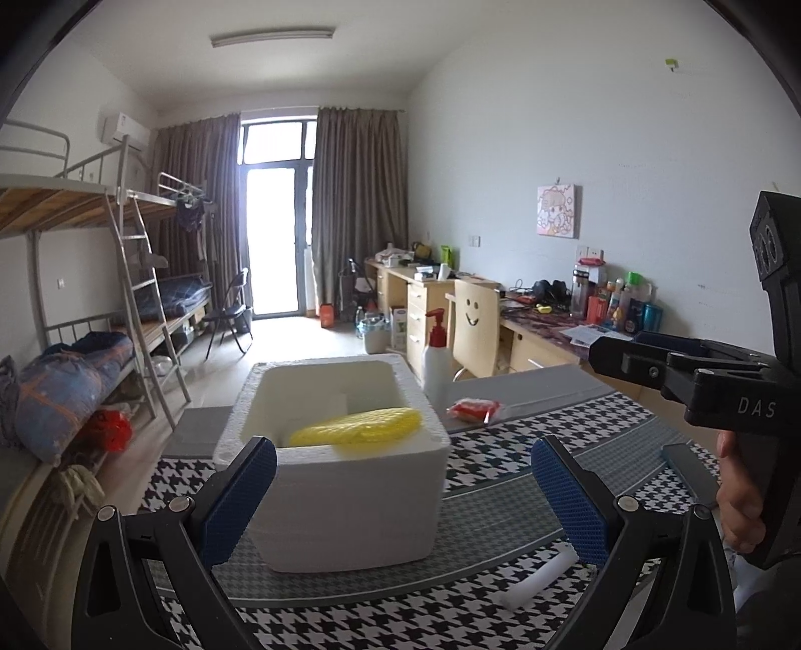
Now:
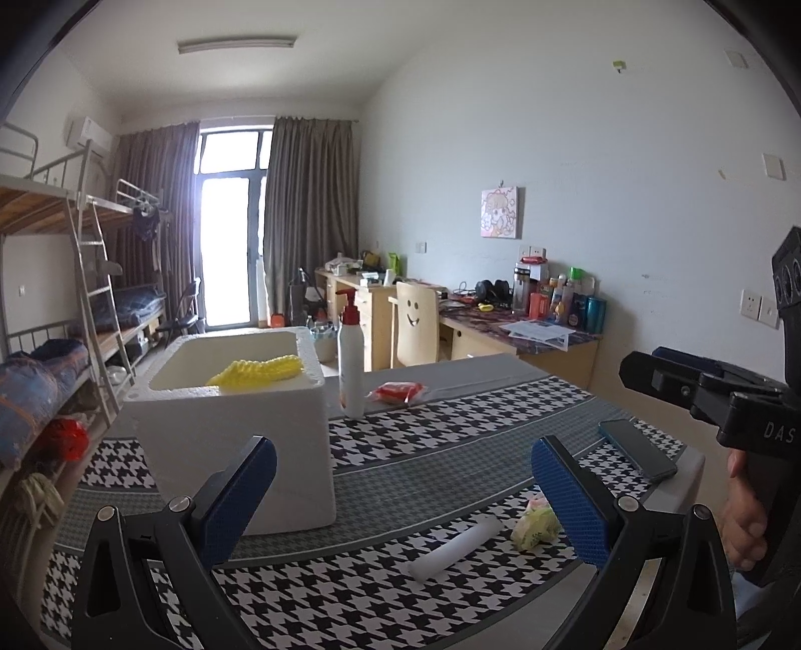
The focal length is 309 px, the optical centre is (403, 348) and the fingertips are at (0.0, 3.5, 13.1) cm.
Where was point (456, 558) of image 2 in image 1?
[542, 586]
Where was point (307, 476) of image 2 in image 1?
[416, 521]
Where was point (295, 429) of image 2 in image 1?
[414, 485]
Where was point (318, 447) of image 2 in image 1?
[432, 497]
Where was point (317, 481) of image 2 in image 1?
[424, 524]
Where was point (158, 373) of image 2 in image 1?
[247, 418]
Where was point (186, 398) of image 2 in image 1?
[298, 464]
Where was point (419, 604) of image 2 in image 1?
[509, 631]
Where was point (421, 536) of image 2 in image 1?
[509, 566]
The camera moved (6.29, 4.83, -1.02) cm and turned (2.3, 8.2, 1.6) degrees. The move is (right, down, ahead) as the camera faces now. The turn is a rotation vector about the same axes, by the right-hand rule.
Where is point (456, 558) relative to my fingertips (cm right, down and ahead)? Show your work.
In image 1: (542, 586)
Lens distortion: too large to triangulate
Depth by eye ≈ 22.7 cm
Right of the camera ≈ 4.8 cm
Down from the camera ≈ 18.8 cm
From the fingertips = (right, down, depth) - fingertips = (4.8, 18.8, 22.7) - (0.0, 3.5, 13.1) = (4.8, 15.3, 9.6) cm
Between the fingers? no
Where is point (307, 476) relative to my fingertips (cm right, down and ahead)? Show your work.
In image 1: (416, 521)
Lens distortion: too large to triangulate
Depth by eye ≈ 23.4 cm
Right of the camera ≈ -8.0 cm
Down from the camera ≈ 10.7 cm
From the fingertips = (right, down, depth) - fingertips = (-8.0, 10.7, 23.4) - (0.0, 3.5, 13.1) = (-8.0, 7.2, 10.3) cm
Between the fingers? no
